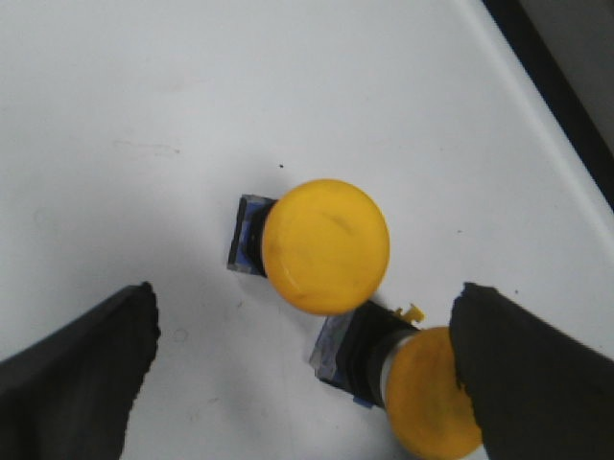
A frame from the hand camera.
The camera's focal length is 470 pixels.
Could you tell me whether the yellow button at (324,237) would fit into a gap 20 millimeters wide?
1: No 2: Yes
1
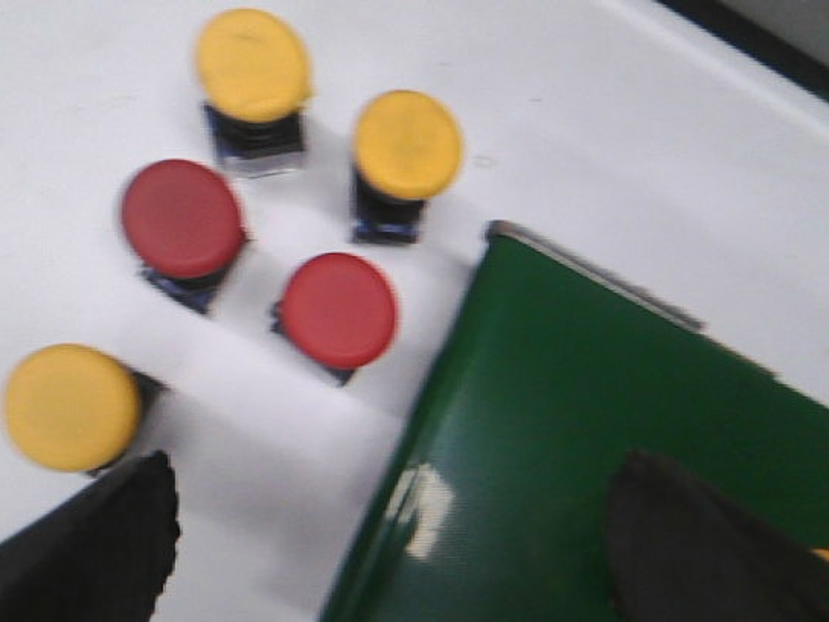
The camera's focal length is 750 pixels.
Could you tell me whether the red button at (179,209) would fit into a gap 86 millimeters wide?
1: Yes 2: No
1
